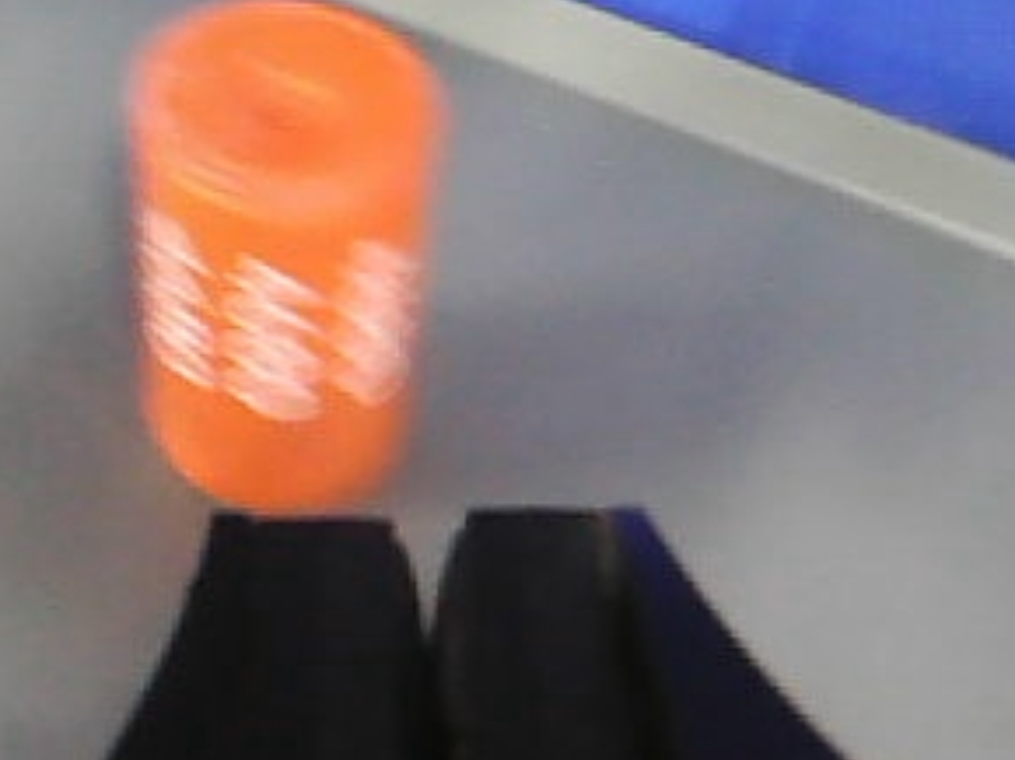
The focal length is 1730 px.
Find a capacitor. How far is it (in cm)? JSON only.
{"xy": [285, 257], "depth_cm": 25.3}
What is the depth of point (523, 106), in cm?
38.7
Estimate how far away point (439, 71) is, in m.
0.392
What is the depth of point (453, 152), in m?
0.375
